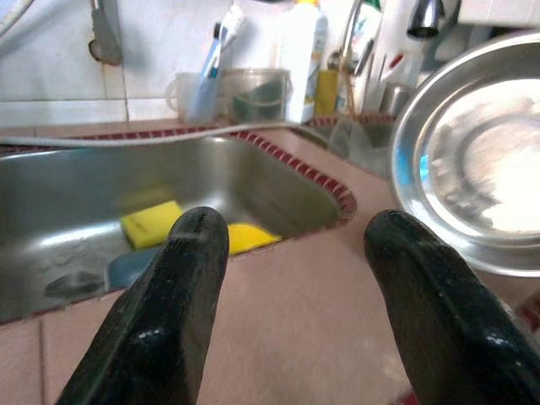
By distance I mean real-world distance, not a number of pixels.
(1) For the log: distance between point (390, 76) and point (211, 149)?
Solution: 19.8 inches
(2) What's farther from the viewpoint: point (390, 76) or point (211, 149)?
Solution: point (390, 76)
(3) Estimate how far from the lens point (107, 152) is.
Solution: 19.1 inches
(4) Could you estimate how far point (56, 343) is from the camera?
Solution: 7.4 inches
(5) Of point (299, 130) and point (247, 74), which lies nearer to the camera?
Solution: point (247, 74)
